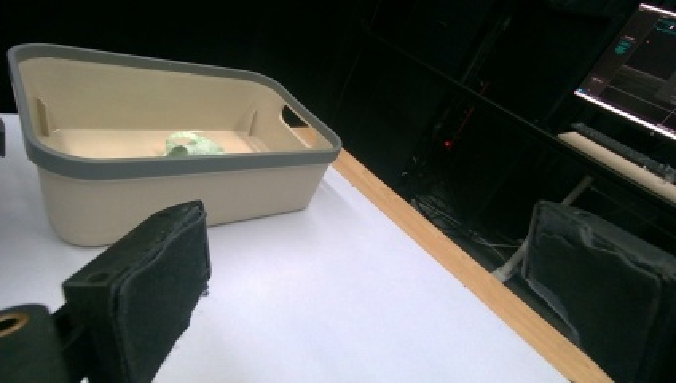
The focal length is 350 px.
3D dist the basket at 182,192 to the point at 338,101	132.0 cm
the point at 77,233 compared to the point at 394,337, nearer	the point at 77,233
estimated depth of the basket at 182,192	28.1 cm
